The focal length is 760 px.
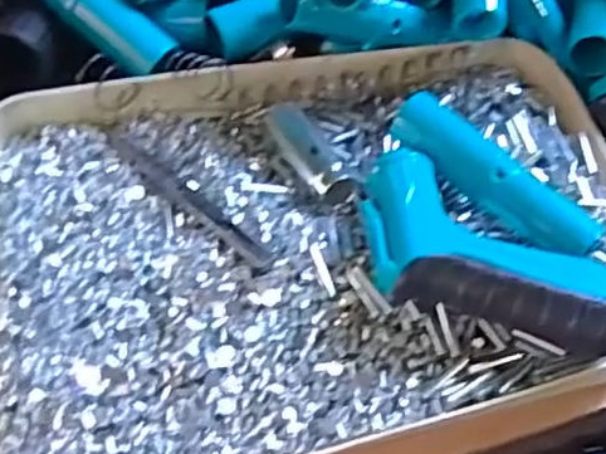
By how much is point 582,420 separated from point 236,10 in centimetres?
29.0

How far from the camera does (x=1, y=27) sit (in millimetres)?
404

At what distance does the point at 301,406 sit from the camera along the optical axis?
33.2 cm

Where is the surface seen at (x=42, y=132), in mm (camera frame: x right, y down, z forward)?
(-142, -51, 427)

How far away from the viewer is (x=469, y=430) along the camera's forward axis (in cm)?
38.4

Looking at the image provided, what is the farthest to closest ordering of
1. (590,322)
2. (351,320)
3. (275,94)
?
1. (275,94)
2. (351,320)
3. (590,322)

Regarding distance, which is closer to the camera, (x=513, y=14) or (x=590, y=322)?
(x=590, y=322)

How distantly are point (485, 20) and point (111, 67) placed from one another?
8.18 inches

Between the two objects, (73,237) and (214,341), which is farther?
(73,237)

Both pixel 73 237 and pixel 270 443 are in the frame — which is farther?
pixel 73 237

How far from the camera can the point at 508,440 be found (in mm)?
374

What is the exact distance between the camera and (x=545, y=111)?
17.65 inches

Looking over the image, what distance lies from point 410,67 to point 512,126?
72mm

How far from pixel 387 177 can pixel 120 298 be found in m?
0.140

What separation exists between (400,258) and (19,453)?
181 millimetres

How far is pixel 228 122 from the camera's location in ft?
1.478

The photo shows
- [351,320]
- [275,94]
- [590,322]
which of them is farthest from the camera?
[275,94]

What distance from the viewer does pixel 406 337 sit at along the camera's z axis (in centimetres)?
35.3

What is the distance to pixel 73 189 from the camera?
0.407 m

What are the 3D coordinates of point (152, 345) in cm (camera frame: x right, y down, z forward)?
(-6.8, 5.4, 34.9)

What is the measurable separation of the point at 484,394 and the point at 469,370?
0.013 m

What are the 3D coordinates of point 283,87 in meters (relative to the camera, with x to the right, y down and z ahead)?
(-0.011, -0.081, 0.446)

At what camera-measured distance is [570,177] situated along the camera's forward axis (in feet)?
1.364
